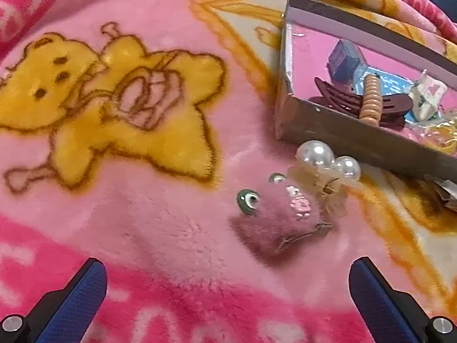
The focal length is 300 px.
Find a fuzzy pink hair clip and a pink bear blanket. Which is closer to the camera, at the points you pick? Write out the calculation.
Fuzzy pink hair clip: pixel (279, 215), depth ~ 14.2 cm
Pink bear blanket: pixel (96, 111), depth ~ 19.3 cm
Comparison: 14.2 < 19.3
Closer to the camera: fuzzy pink hair clip
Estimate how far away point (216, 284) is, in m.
0.135
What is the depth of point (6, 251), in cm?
12.7
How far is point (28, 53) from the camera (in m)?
0.226
